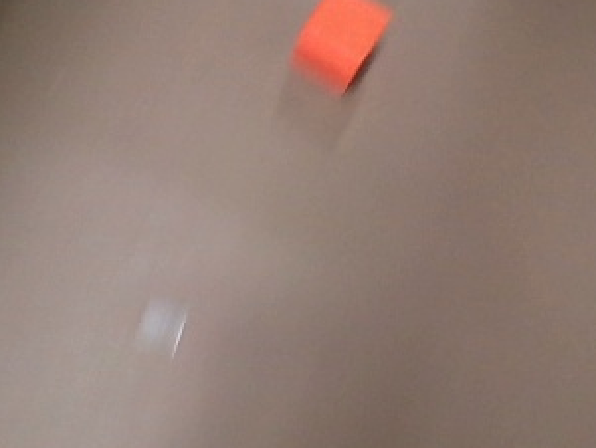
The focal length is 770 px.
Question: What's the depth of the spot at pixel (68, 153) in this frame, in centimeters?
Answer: ~55.4 cm

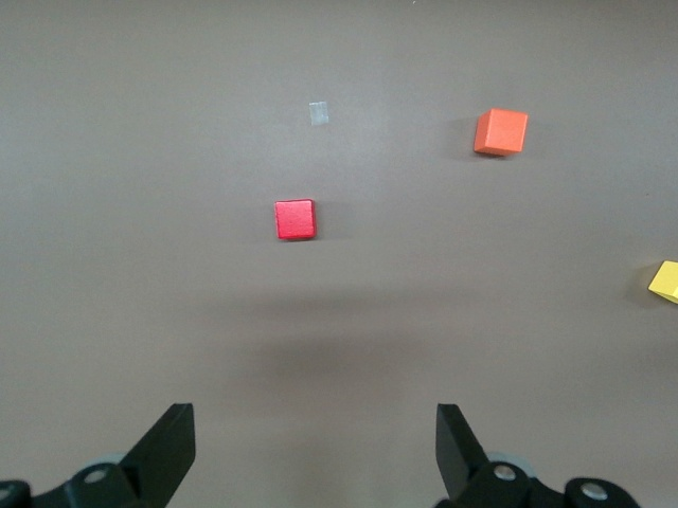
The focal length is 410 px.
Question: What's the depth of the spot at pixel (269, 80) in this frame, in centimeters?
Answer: ~55.9 cm

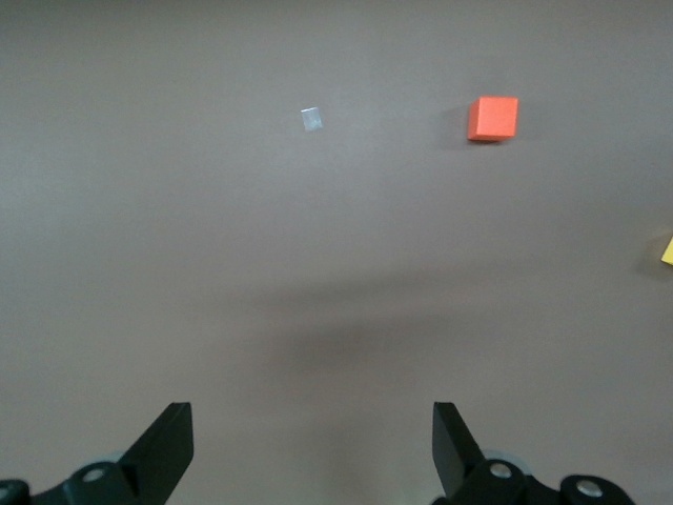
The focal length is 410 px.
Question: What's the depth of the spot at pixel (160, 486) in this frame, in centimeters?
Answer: ~12.6 cm

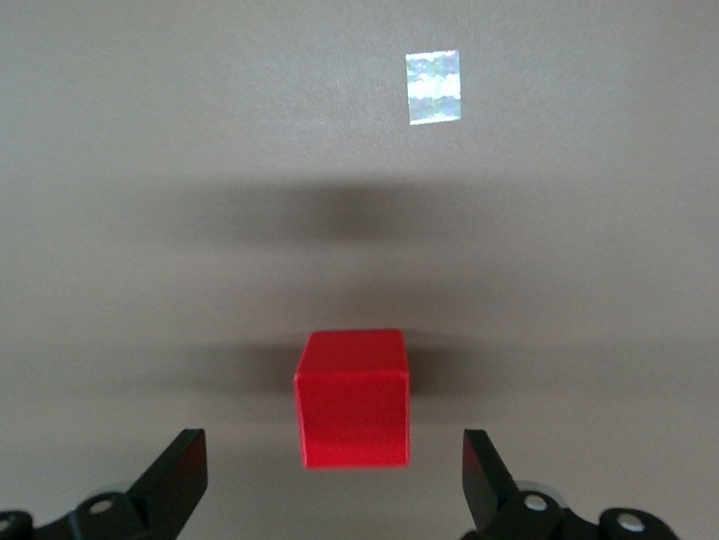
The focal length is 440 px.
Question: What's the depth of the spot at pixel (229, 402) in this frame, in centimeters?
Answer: ~24.3 cm

